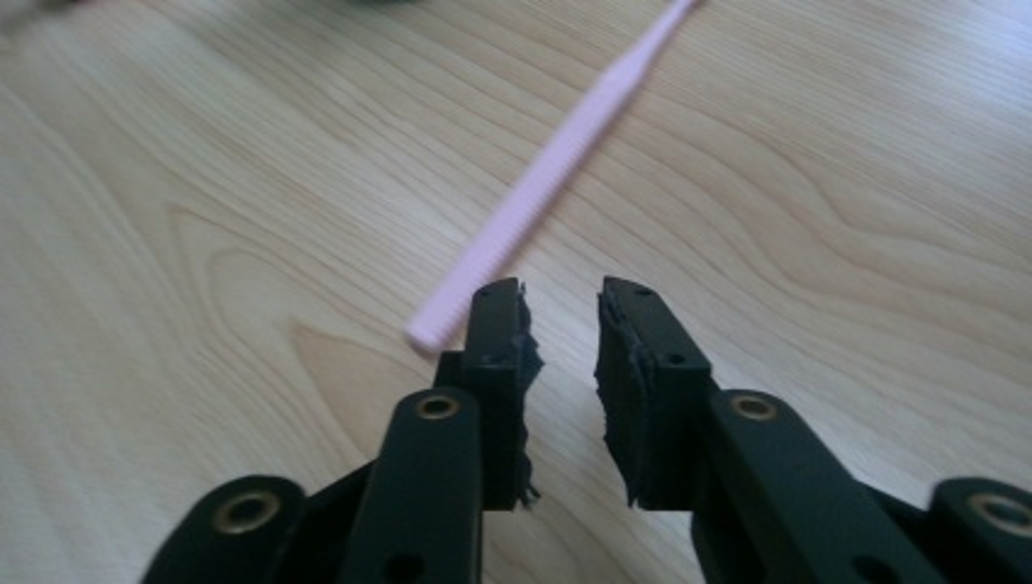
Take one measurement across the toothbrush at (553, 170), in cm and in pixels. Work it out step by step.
True size ≈ 1.4 cm
Endpoints: (536, 157), (569, 183)
Size in pixels = sqrt((569 - 536)^2 + (183 - 157)^2) = 42 px
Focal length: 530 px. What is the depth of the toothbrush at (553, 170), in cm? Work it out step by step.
Depth = focal length * true size / size in pixels = 530 * 1.4 / 42 = 17.7 cm
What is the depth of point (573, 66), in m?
0.19
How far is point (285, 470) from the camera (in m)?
0.14
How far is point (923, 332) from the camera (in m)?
0.13
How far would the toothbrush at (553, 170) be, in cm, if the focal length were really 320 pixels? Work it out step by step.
Depth = focal length * true size / size in pixels = 320 * 1.4 / 42 = 10.7 cm
